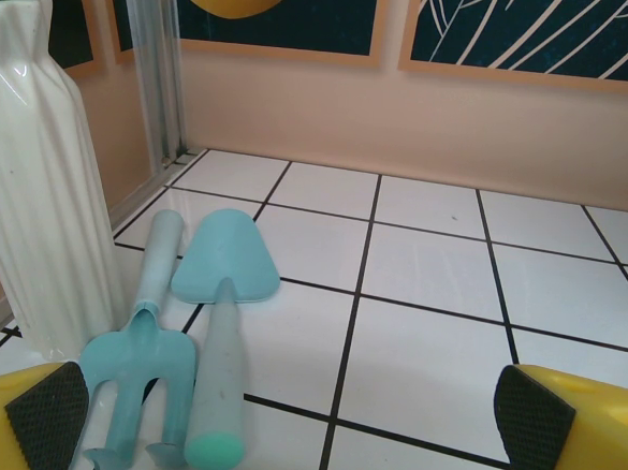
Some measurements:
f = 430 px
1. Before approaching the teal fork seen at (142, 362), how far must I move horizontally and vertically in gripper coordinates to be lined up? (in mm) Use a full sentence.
The alignment correction needed for the teal fork seen at (142, 362) in the end effector's frame is 80 millimetres to the left and 95 millimetres down.
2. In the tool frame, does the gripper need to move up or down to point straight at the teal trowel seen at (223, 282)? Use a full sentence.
To aim directly at the teal trowel seen at (223, 282), the end effector must shift, in its own frame, down.
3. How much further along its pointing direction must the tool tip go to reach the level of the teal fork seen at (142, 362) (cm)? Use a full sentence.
The forward offset of the teal fork seen at (142, 362) from the gripper's fingertips along the tool axis is 10.6 centimetres.
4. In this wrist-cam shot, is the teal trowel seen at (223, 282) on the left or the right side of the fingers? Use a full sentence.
To bring the tool in line with the teal trowel seen at (223, 282), nudge it left.
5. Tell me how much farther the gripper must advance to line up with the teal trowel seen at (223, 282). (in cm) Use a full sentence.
For the fingertips to be even with the teal trowel seen at (223, 282), the arm must advance 17.4 centimetres.
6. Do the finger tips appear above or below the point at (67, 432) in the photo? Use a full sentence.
In the photo, the finger tips are above the point at (67, 432).
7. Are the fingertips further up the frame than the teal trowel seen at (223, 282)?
No.
